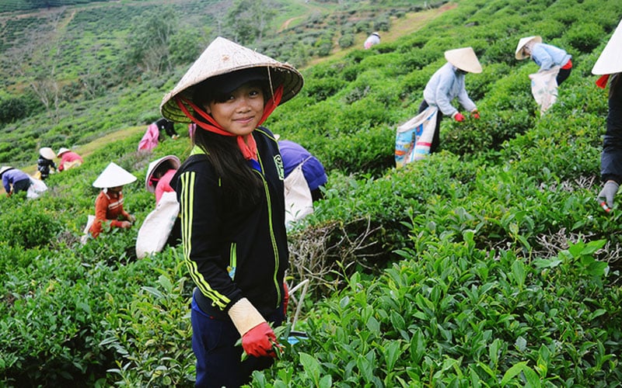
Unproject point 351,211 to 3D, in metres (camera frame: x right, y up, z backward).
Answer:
(0.32, -0.14, -3.40)

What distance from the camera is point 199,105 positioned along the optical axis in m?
1.85

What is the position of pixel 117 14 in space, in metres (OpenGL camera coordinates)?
(-27.73, 25.84, -62.22)

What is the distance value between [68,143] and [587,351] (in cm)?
2928

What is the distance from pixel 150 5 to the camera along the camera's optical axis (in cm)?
6378

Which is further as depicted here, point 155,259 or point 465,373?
point 155,259

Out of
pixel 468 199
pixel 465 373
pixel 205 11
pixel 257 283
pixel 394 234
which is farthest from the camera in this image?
pixel 205 11

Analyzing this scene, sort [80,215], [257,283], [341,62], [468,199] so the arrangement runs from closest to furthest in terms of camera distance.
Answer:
[257,283] < [468,199] < [80,215] < [341,62]

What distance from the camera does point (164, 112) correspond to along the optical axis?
77.1 inches

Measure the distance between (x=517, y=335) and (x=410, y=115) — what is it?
6719 millimetres

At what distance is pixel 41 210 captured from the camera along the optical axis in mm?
6629

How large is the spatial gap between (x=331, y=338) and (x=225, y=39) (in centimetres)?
127

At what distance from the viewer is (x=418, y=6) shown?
97.0 ft

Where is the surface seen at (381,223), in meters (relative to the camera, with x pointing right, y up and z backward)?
(0.55, -0.23, -3.41)

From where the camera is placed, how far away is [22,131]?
3416 centimetres

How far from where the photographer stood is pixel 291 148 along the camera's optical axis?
13.4 ft

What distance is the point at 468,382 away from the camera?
133 cm

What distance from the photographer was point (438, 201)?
2.86 meters

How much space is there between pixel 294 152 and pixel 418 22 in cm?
2288

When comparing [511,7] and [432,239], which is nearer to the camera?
[432,239]

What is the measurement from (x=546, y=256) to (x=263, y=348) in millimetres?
1478

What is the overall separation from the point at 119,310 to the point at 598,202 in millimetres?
3169
